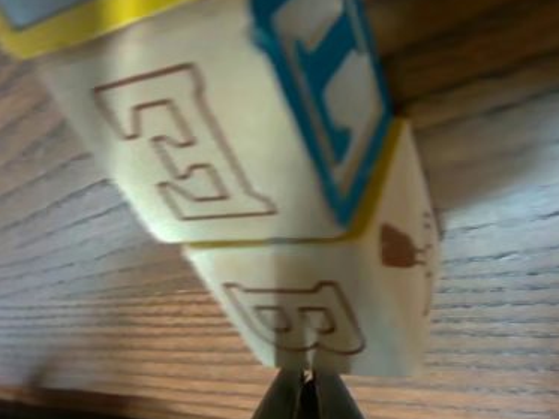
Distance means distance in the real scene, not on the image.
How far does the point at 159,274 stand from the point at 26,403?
20.1 cm

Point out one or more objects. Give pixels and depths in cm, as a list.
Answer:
- pale cube (191, 139): 5.7 cm

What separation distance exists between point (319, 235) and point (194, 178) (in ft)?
0.057

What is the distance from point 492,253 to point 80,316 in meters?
0.143

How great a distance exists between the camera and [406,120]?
0.079 m

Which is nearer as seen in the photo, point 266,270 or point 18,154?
point 266,270

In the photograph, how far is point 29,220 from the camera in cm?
14.4

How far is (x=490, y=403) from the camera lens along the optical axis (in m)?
0.123

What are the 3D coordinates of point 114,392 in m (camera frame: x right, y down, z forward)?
(-0.072, 0.081, 0.217)

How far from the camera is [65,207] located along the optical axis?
0.437 ft

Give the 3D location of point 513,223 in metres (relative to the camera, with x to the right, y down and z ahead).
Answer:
(0.042, 0.003, 0.085)

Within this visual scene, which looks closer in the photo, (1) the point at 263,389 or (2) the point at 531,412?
(2) the point at 531,412

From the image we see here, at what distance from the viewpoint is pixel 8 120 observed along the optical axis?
11.8 centimetres

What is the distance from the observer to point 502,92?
7.1 centimetres

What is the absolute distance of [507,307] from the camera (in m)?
0.099

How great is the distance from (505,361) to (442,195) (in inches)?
1.98

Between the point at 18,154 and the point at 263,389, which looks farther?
the point at 263,389

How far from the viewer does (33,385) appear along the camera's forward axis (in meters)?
0.251
